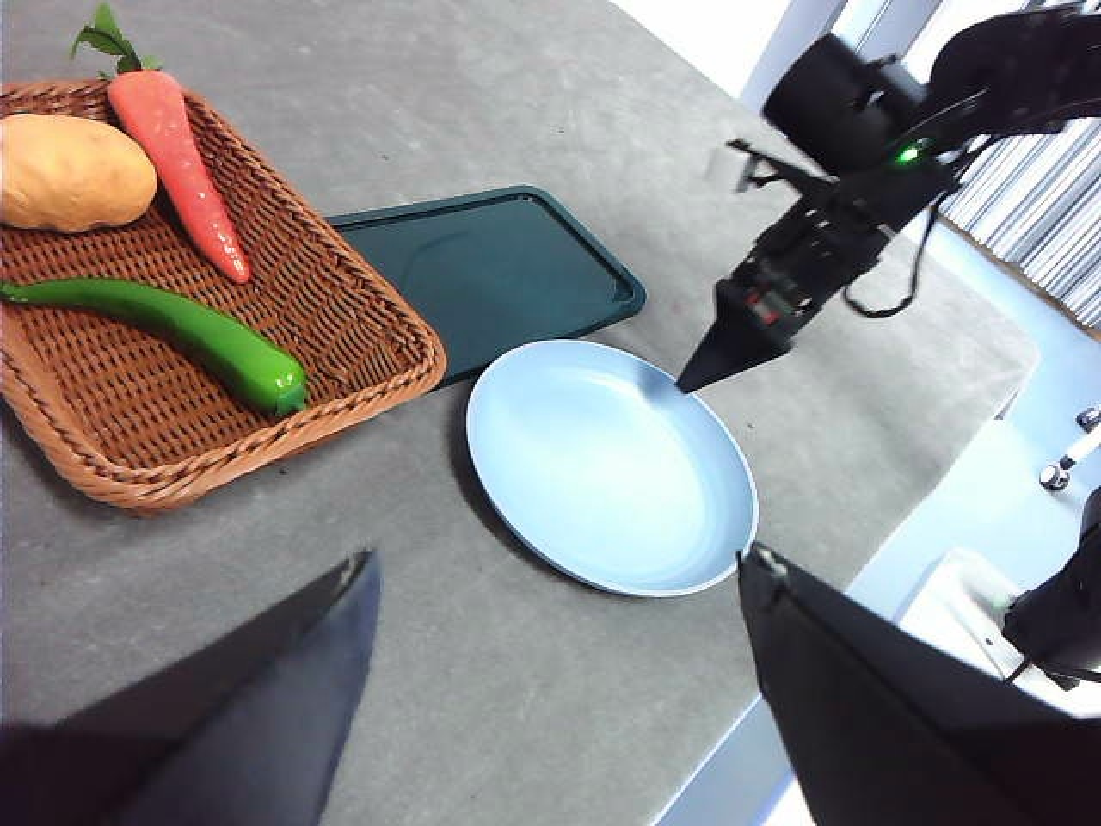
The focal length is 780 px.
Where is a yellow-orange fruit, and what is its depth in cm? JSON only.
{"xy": [71, 174], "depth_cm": 42.3}
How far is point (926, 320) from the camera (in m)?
0.84
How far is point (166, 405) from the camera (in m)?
0.41
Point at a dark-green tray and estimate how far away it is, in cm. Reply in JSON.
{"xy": [491, 257], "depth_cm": 61.3}
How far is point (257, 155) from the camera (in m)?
0.50
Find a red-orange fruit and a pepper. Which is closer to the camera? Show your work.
Red-orange fruit: pixel (181, 157), depth ≈ 46.9 cm
Pepper: pixel (174, 326), depth ≈ 40.7 cm
Compare the depths: 40.7 < 46.9
Closer to the camera: pepper
